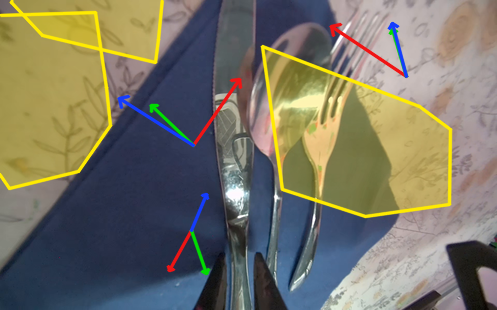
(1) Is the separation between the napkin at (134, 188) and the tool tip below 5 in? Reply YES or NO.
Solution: YES
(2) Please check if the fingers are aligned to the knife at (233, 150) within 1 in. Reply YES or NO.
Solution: NO
